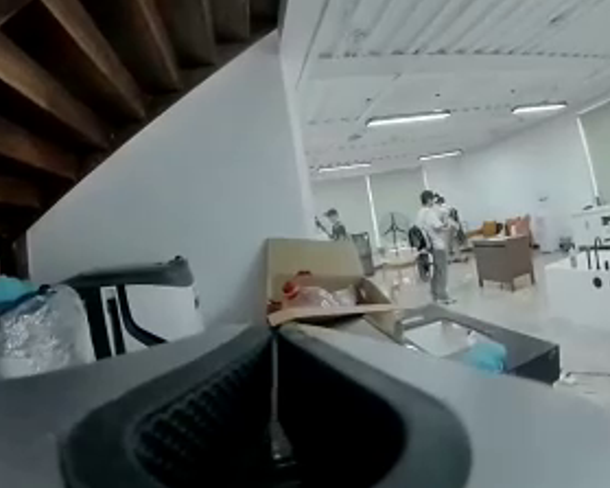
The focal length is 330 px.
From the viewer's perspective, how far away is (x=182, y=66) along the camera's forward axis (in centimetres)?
172.1

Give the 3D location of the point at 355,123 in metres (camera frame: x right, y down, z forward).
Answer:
(0.648, -1.474, 3.917)

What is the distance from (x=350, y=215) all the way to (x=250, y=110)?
10.866 feet

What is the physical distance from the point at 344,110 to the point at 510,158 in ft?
10.596

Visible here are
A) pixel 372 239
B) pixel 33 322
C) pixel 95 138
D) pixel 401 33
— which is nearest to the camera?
pixel 33 322

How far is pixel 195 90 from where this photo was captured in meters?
1.826

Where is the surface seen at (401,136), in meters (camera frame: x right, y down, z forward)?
(1.370, -1.455, 4.393)

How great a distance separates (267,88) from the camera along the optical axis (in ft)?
6.399

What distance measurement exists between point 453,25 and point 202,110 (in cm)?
217.6

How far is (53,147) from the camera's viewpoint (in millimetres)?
1388

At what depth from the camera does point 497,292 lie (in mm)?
4568

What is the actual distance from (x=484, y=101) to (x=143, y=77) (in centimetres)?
431.7

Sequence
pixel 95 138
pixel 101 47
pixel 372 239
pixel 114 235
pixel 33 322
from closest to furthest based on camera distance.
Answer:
pixel 33 322
pixel 101 47
pixel 95 138
pixel 114 235
pixel 372 239

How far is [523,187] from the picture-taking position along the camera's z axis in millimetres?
4973

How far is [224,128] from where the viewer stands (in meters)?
1.897

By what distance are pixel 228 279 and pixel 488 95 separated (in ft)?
13.263

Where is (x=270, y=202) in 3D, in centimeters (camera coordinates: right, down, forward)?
(-21.3, -25.0, 200.8)

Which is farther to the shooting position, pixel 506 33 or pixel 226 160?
pixel 506 33

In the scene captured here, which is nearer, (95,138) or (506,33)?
(95,138)

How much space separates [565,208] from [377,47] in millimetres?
4373

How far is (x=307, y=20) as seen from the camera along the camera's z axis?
5.422 ft

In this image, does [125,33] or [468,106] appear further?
[468,106]

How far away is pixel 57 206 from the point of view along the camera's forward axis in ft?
5.571
